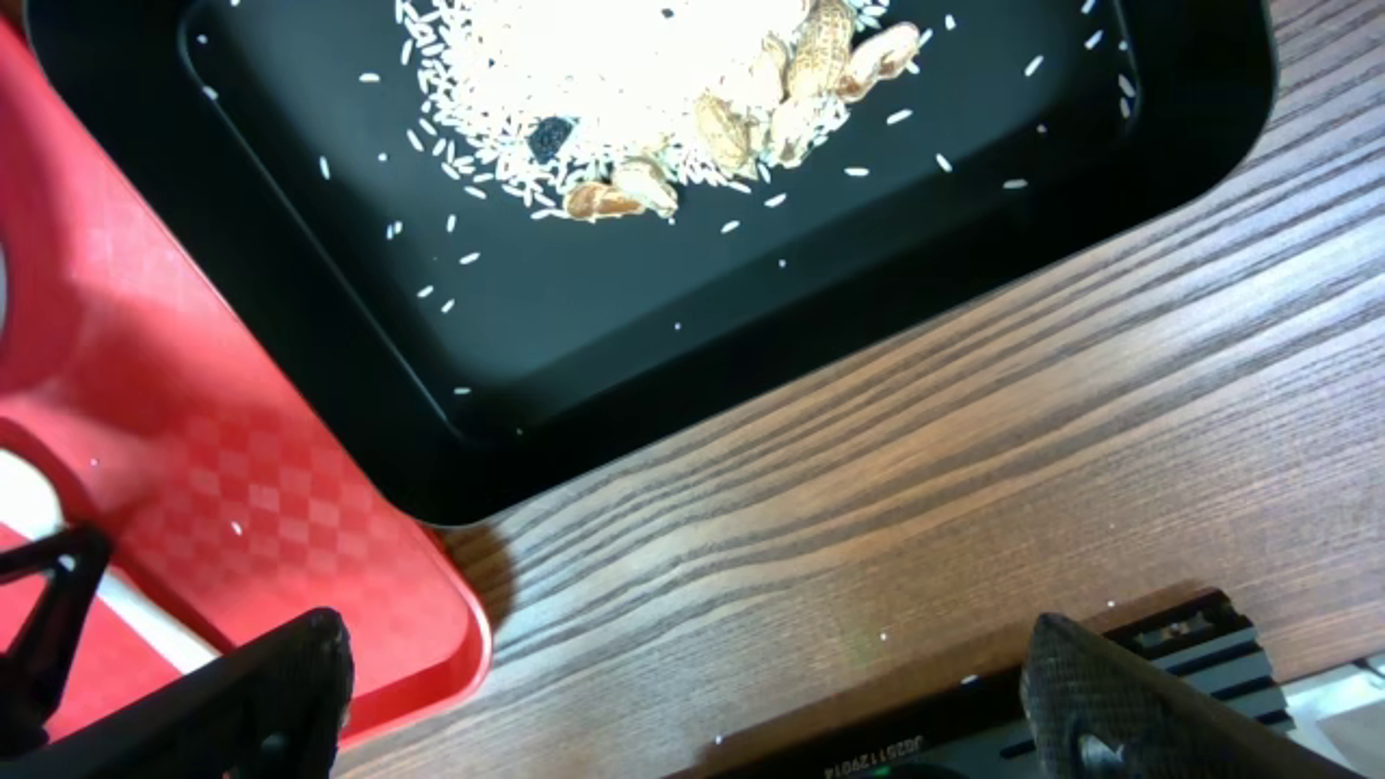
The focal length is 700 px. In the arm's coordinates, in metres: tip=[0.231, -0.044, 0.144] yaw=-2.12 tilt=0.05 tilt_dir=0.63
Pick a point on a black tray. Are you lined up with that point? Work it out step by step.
Black tray: at (622, 325)
Spot straight below the gripper: (711, 312)
Error right in the picture ≈ -0.030 m
Error up in the picture ≈ -0.006 m
Picture right, in the arm's axes = (cos(yaw), sin(yaw)) = (cos(-2.12), sin(-2.12)) = (-0.522, -0.853)
Picture up, in the arm's axes = (-sin(yaw), cos(yaw)) = (0.853, -0.522)
Move = error right × picture right + error up × picture up = -0.030 × (-0.522, -0.853) + (-0.006) × (0.853, -0.522) = (0.011, 0.029) m
New position = tip + move = (0.231, -0.044) + (0.011, 0.029) = (0.242, -0.015) m
Length of the move = √(0.011² + 0.029²) = 0.031 m
Lined up (within 0.02 m)? 0.031 ≥ 0.02, so no
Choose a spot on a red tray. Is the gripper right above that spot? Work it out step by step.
Red tray: at (176, 440)
Spot straight below the gripper: (711, 312)
Error right in the picture ≈ -0.209 m
Error up in the picture ≈ -0.057 m
Picture right, in the arm's axes = (cos(yaw), sin(yaw)) = (cos(-2.12), sin(-2.12)) = (-0.522, -0.853)
Picture up, in the arm's axes = (-sin(yaw), cos(yaw)) = (0.853, -0.522)
Move = error right × picture right + error up × picture up = -0.209 × (-0.522, -0.853) + (-0.057) × (0.853, -0.522) = (0.060, 0.208) m
New position = tip + move = (0.231, -0.044) + (0.060, 0.208) = (0.291, 0.164) m
Length of the move = √(0.060² + 0.208²) = 0.216 m
Lined up (within 0.02 m)? 0.216 ≥ 0.02, so no
